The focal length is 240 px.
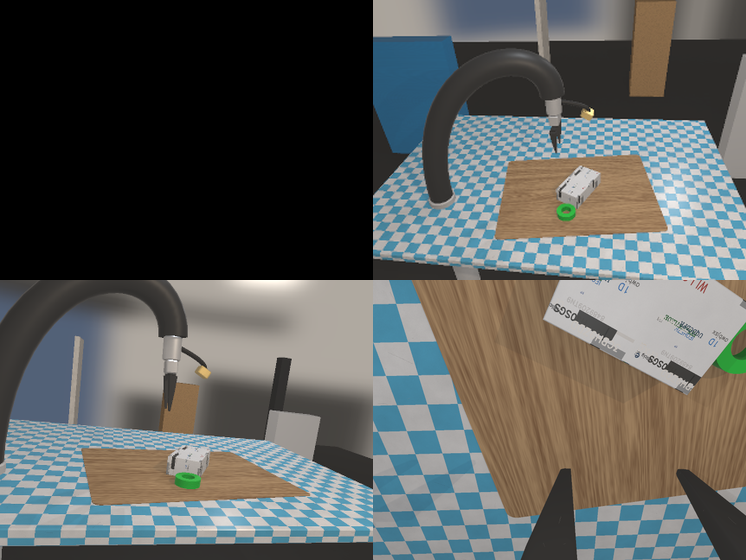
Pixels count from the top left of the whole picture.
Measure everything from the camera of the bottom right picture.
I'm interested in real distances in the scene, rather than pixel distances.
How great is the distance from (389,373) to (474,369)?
0.096 metres

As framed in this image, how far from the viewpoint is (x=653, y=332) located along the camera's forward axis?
0.664 ft

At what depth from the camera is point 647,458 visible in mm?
330

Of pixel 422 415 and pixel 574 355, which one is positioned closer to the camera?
pixel 574 355

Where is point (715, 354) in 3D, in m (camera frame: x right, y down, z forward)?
(0.139, -0.059, 0.213)

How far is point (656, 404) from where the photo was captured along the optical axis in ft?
0.951

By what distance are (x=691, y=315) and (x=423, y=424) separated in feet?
1.023

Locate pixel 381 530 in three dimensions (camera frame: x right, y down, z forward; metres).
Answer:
(-0.294, 0.184, 0.393)

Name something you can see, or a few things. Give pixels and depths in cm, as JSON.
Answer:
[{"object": "box", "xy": [651, 323], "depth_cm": 19.9}]

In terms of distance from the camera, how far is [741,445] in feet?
1.057

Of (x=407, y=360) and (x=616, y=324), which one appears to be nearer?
(x=616, y=324)

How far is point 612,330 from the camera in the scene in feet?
0.660

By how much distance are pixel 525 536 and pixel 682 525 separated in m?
0.266

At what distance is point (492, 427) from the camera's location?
0.989 ft

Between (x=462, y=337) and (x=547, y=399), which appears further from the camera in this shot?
(x=547, y=399)

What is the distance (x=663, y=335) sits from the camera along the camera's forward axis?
0.669 ft

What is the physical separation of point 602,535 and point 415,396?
0.357m

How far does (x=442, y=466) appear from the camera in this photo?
331mm
